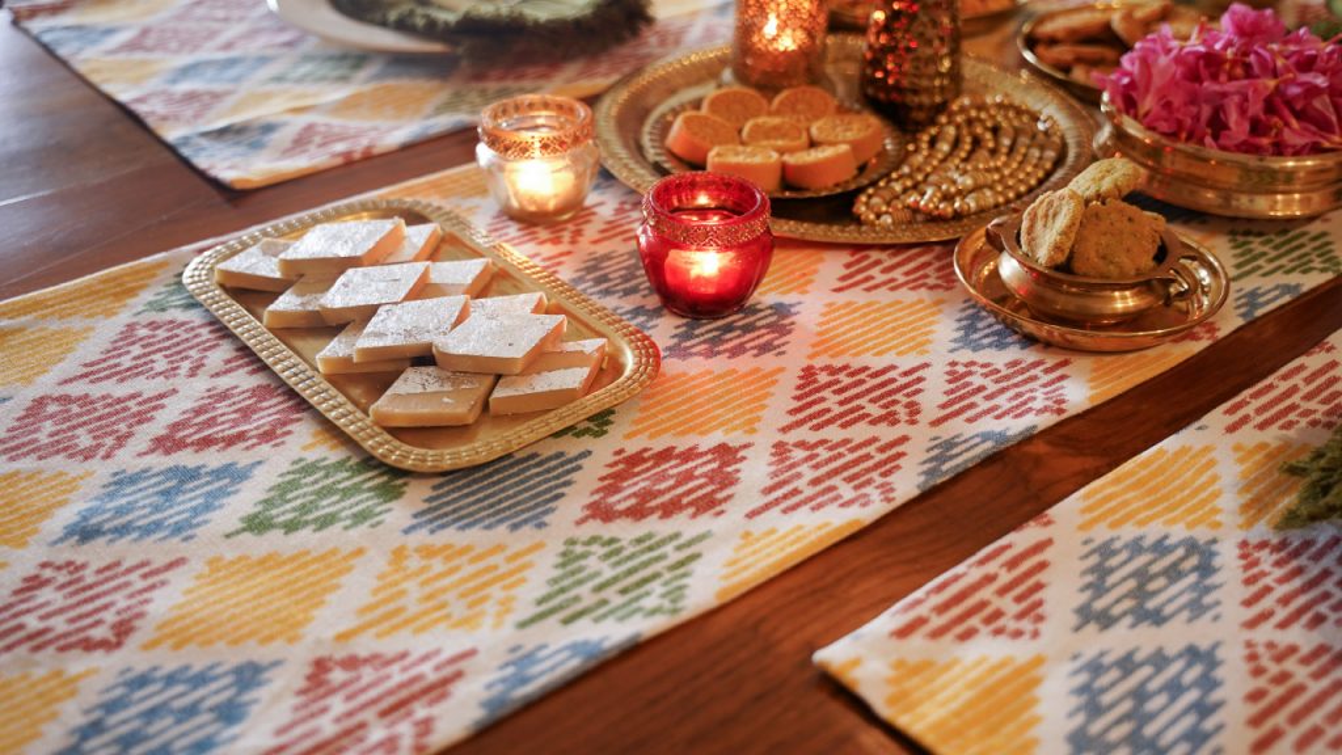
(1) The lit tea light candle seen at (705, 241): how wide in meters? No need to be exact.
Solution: 0.06
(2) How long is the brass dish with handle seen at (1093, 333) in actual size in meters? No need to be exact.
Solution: 0.12
